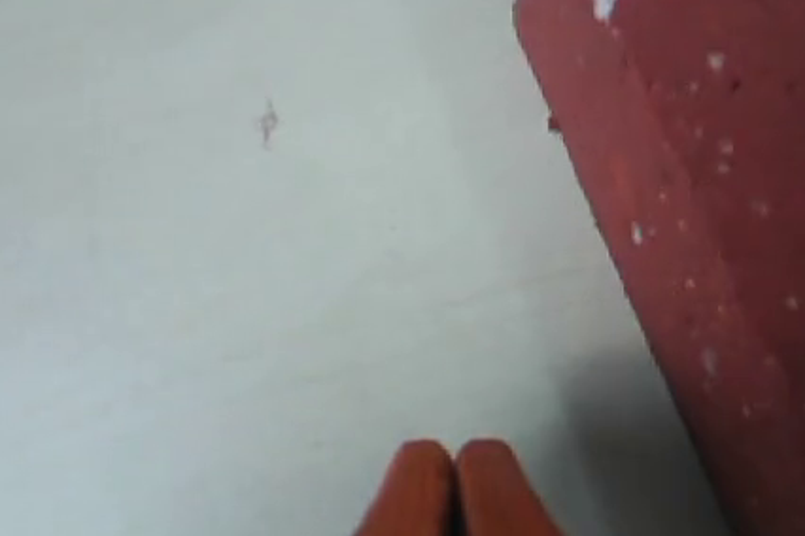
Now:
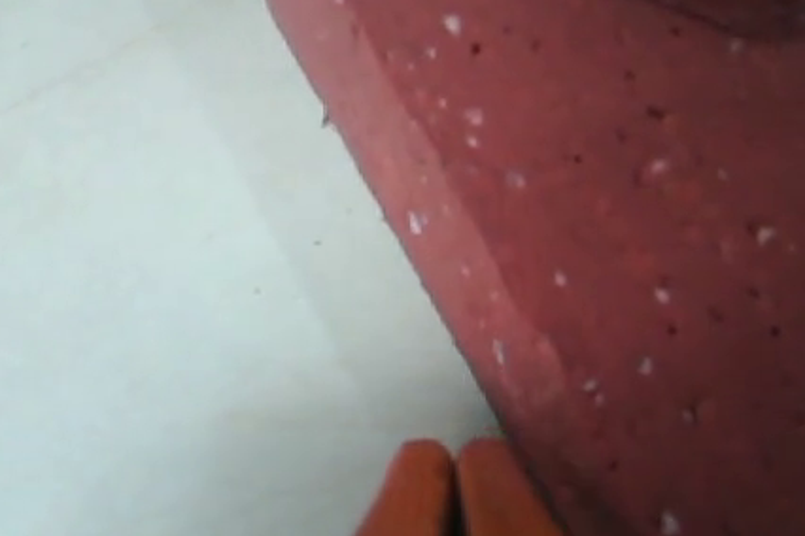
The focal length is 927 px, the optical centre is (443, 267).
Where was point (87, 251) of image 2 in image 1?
hidden
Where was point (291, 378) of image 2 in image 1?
hidden
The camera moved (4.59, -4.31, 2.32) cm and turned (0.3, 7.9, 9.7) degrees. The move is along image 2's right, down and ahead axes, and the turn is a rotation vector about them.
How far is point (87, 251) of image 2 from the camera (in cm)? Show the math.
Same point in image 1: hidden, so can't triangulate
Estimated depth: about 14.4 cm
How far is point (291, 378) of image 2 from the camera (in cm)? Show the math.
Same point in image 1: hidden, so can't triangulate
Estimated depth: about 14.5 cm
